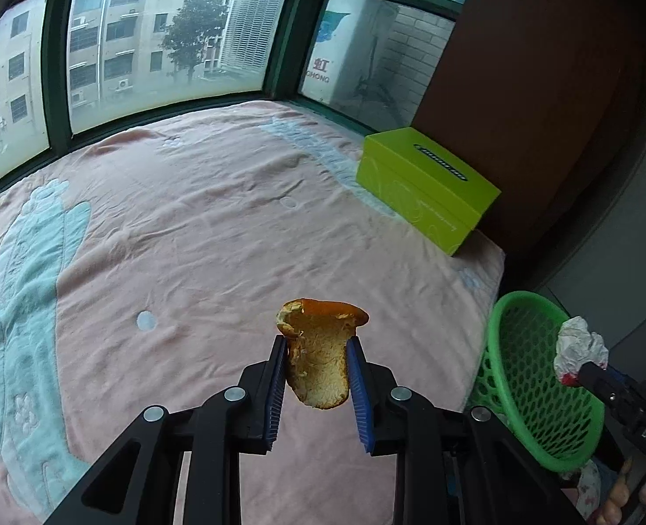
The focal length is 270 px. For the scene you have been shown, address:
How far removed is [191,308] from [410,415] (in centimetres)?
21.0

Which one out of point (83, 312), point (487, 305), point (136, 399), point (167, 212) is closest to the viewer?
point (136, 399)

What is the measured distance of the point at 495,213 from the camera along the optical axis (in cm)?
42.7

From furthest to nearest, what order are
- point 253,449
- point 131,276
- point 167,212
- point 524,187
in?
point 524,187 > point 167,212 > point 131,276 > point 253,449

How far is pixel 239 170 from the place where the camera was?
1.240 ft

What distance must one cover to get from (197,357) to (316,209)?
24.3 cm

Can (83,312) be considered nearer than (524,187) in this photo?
Yes

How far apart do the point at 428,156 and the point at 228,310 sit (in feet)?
1.171

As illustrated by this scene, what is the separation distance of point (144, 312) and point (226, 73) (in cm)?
67.3

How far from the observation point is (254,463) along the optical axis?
14.9cm

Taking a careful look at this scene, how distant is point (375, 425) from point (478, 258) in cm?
40.6

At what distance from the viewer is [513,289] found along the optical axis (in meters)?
0.725

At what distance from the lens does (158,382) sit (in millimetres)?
167

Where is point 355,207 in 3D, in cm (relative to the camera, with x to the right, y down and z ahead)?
(4.7, -7.9, 38.6)

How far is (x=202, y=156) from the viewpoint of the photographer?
1.271 feet

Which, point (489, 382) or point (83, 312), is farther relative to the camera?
point (489, 382)

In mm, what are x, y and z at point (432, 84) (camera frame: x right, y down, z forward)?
(200, -327, 386)

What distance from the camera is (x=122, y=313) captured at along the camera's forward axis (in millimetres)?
193

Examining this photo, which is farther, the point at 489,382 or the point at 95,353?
the point at 489,382

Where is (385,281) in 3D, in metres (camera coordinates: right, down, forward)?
(0.071, 0.021, 0.302)

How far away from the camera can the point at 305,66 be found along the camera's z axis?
67.2 centimetres

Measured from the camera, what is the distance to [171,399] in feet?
0.531

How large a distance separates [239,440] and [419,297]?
275mm
